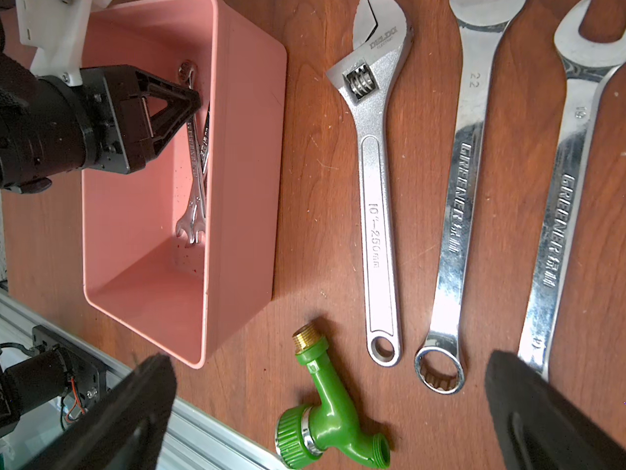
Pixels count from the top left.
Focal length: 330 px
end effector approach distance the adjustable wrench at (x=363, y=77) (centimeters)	17.2
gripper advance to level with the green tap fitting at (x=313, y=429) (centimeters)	8.8
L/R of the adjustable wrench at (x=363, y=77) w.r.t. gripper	right
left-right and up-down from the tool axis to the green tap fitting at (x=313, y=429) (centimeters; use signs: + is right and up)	(-1.8, -18.0)
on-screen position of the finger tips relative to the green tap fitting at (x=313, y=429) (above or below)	above
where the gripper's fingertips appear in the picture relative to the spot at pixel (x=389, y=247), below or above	below
